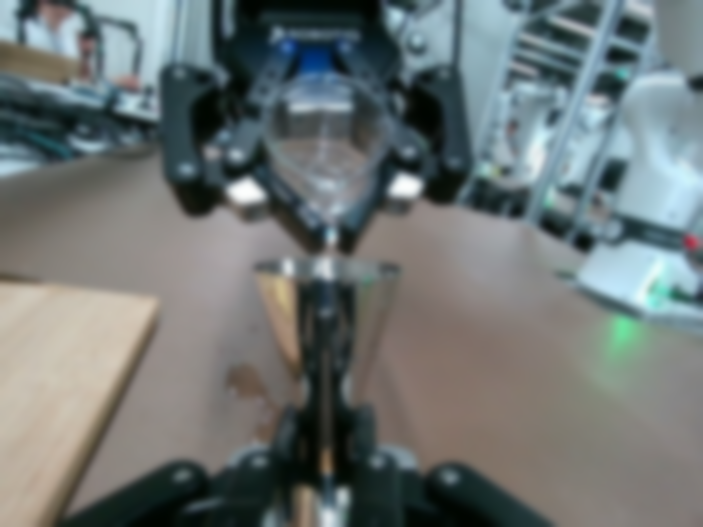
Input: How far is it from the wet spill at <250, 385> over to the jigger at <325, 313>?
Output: 20.6 centimetres
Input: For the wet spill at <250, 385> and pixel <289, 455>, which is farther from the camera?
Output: the wet spill at <250, 385>
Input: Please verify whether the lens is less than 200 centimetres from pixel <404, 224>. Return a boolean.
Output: true
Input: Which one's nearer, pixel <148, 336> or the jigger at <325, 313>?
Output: the jigger at <325, 313>
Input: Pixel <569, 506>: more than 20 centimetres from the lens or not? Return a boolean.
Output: true
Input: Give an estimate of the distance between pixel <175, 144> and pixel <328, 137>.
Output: 6.7 centimetres
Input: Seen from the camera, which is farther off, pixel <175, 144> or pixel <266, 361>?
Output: pixel <266, 361>
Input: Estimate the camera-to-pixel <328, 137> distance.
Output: 19.2 centimetres
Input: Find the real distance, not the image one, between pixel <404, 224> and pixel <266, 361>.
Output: 65.6 centimetres
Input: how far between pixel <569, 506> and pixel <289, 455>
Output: 22.7 centimetres
